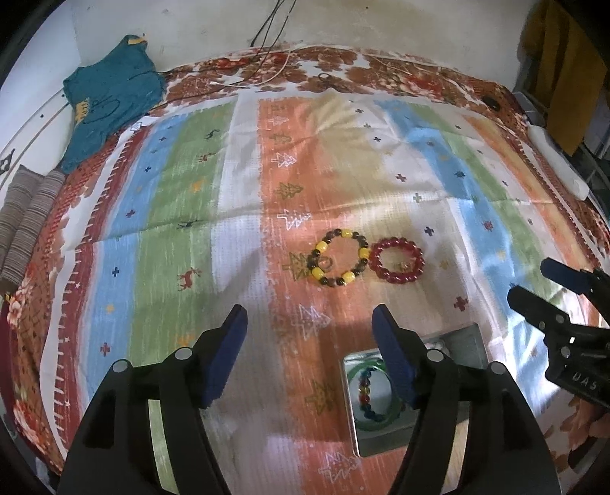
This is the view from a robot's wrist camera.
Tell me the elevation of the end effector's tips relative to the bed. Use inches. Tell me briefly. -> To bring its tips level with the bed, the hand must descend 4.5 inches.
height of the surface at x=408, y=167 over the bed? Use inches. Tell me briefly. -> Relative to the bed, the height of the surface at x=408, y=167 is 0.0 inches.
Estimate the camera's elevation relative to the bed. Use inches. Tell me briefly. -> The camera is 9.6 inches above the bed.
